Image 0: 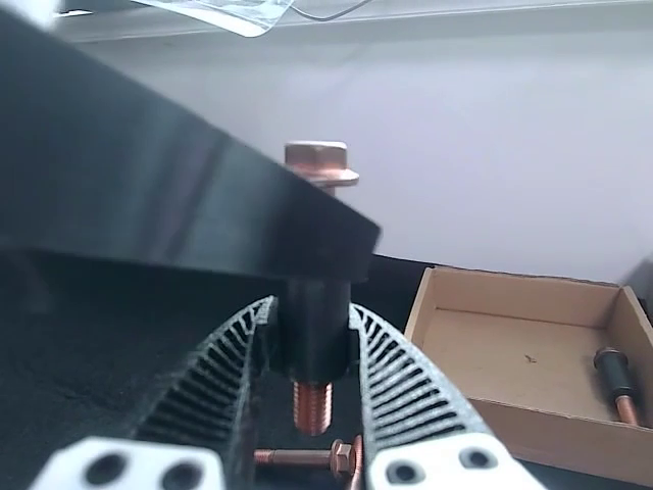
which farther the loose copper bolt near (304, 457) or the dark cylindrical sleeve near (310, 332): The loose copper bolt
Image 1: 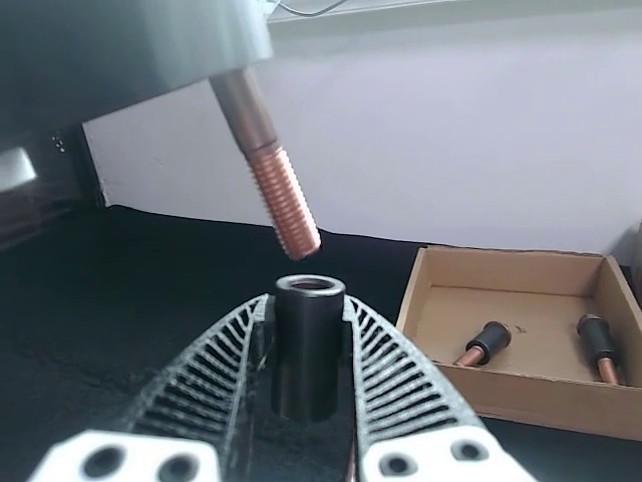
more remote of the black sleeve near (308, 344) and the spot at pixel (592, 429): The spot at pixel (592, 429)
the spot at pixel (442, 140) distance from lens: 45.5 centimeters
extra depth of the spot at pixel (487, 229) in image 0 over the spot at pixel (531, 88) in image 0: 5.9 centimeters
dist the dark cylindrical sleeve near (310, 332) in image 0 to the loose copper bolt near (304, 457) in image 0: 16.4 centimeters
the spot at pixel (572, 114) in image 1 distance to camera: 39.6 centimeters
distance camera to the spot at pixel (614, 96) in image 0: 36.8 centimeters
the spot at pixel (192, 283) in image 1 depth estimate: 48.2 centimeters
